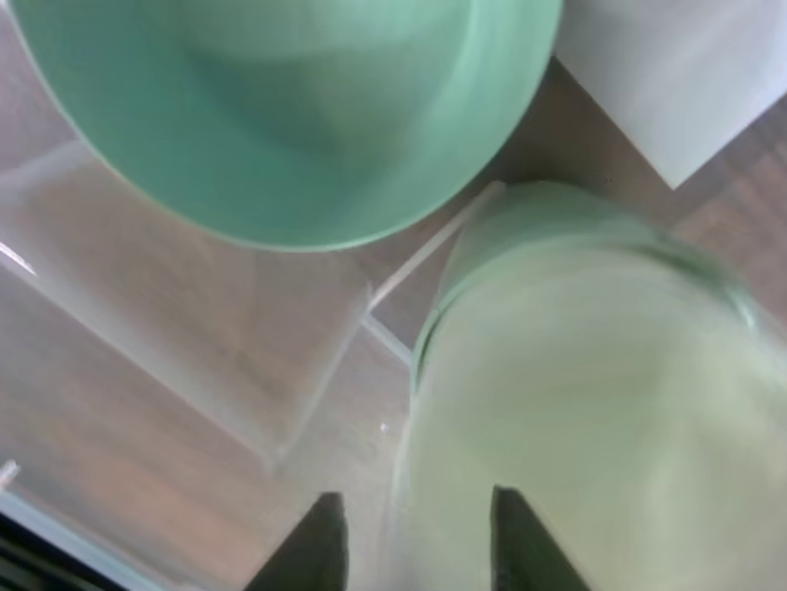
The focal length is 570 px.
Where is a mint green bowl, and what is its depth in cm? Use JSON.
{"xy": [298, 116], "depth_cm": 17.2}
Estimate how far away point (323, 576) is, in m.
0.073
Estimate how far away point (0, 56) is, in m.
0.194
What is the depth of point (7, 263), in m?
0.230
